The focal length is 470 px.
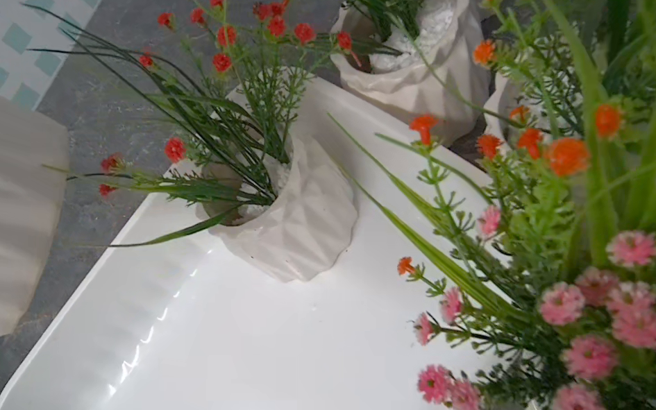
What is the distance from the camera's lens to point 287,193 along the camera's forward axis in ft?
0.89

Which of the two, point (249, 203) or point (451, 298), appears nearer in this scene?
point (451, 298)

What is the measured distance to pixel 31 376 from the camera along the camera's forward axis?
1.066ft

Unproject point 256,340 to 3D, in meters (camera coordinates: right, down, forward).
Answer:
(-0.054, 0.093, 0.331)

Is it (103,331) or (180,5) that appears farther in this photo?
(180,5)

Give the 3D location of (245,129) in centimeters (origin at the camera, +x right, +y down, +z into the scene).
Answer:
(-5.1, -4.1, 27.9)

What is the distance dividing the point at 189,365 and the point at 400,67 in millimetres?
250

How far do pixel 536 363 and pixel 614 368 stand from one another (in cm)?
3.6

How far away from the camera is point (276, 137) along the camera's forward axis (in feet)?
0.91

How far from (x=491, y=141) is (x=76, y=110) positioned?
555mm

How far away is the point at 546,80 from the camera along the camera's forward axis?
7.98 inches

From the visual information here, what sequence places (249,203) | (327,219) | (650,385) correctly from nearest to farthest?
1. (650,385)
2. (249,203)
3. (327,219)

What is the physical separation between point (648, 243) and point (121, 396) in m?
0.37

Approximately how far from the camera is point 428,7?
28.5 centimetres

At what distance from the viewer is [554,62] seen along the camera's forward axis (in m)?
0.19

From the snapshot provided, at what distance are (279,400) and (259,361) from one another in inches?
1.22

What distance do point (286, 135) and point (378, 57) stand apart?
7.4cm

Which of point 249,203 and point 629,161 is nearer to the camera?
point 629,161

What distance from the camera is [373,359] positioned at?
292 millimetres

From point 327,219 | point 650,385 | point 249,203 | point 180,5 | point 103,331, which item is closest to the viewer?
point 650,385

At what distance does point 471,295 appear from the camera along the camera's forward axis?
170 millimetres

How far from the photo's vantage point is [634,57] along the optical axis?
0.552ft

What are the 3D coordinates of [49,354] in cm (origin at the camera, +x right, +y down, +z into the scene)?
(-21.2, 10.6, 32.8)
